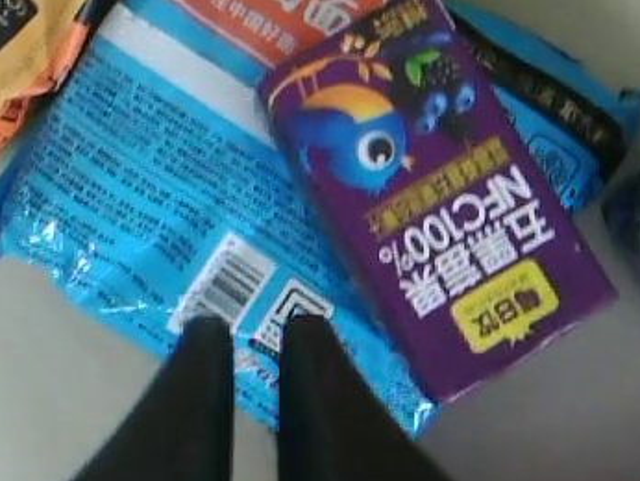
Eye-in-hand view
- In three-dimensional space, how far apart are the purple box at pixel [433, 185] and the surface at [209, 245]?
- Just about 6.5 centimetres.
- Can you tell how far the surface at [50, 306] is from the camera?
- I'd estimate 30.1 centimetres.
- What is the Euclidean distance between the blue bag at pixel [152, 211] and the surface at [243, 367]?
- Somewhere around 4.8 centimetres.
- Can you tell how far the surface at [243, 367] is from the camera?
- About 25.0 centimetres.
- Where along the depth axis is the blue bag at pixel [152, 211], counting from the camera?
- About 24.7 centimetres from the camera.
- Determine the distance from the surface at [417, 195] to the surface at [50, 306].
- It's about 14.4 centimetres.
